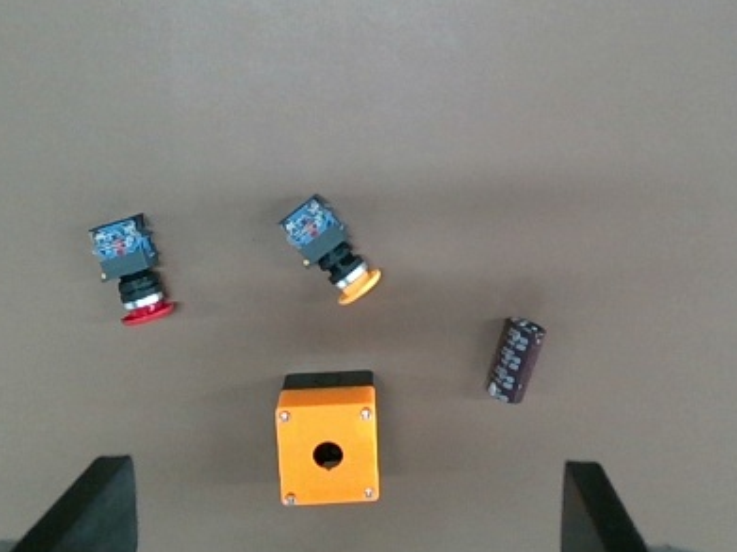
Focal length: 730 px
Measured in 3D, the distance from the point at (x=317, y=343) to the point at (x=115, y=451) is 18.8 cm.
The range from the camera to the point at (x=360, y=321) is 58.5 cm.
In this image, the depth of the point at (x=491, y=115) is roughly 54.2 cm.
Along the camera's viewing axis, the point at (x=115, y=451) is 61.4 cm out.
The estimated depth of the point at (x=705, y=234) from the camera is 56.8 cm.
